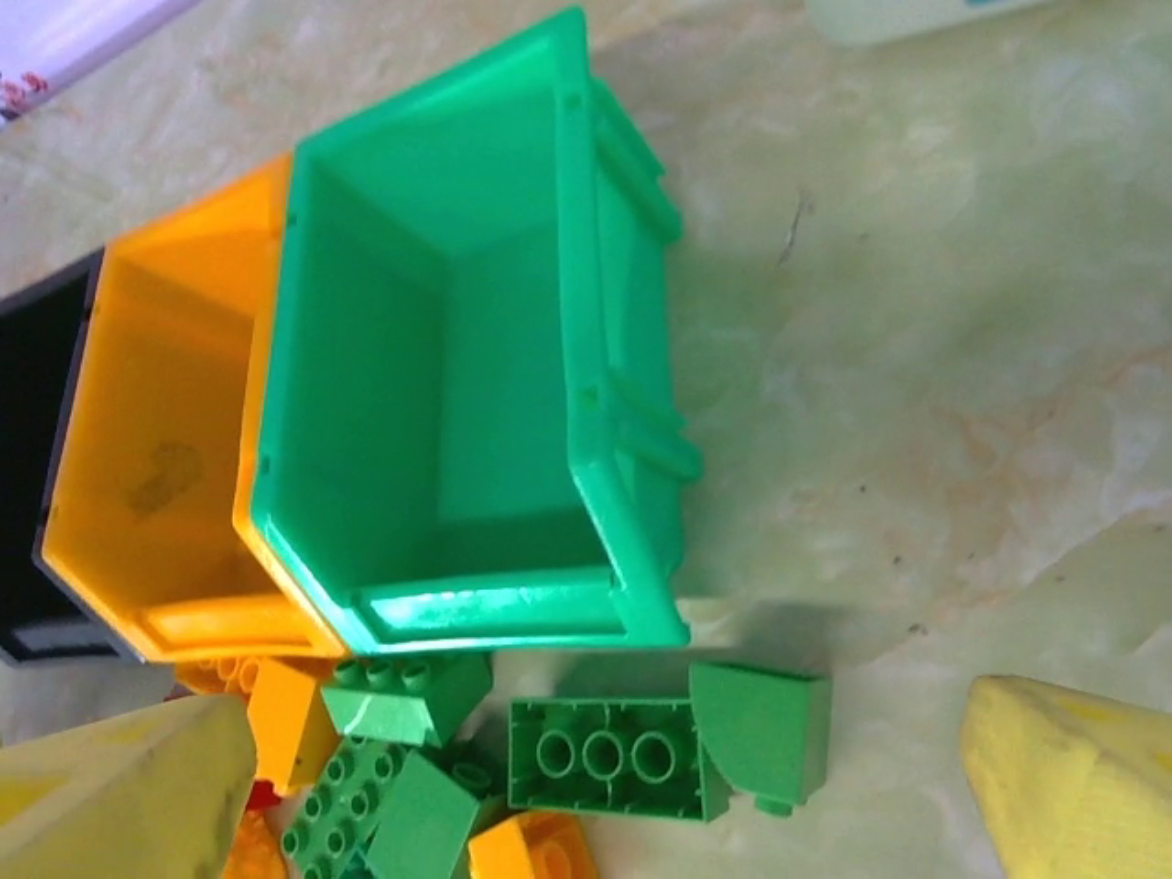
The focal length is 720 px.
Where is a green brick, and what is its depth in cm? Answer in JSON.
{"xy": [412, 700], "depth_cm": 22.6}
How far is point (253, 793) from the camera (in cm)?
28.7
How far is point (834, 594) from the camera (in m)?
0.207
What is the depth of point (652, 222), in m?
0.241
